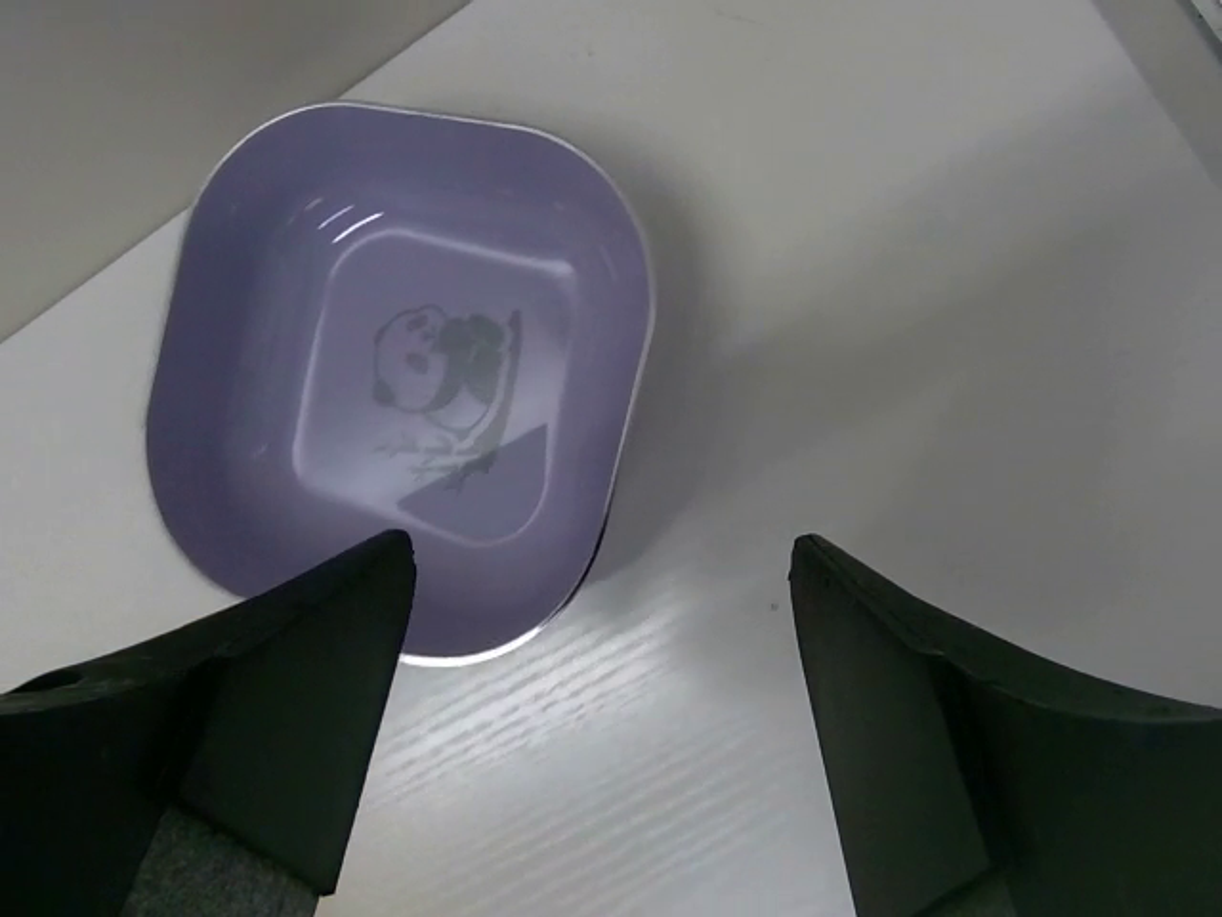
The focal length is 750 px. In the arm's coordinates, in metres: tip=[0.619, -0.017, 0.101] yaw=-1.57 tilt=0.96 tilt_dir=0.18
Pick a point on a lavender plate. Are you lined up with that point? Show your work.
Lavender plate: at (409, 323)
Where the gripper would land if lowered straight down: (669, 534)
Gap right in the image: about -0.079 m
Gap up in the image: about 0.063 m
Image right, in the arm's axes = (cos(yaw), sin(yaw)) = (cos(-1.57), sin(-1.57)) = (0.001, -1.000)
Image up, in the arm's axes = (-sin(yaw), cos(yaw)) = (1.000, 0.001)
Move = gap right * image right + gap up * image up = -0.079 * (0.001, -1.000) + 0.063 * (1.000, 0.001) = (0.063, 0.079) m
Target = tip + move = (0.619, -0.017) + (0.063, 0.079) = (0.682, 0.062) m
Distance to move = sqrt(0.063^2 + 0.079^2) = 0.101 m
Lined up (within 0.02 m)? 0.101 >= 0.02, so no
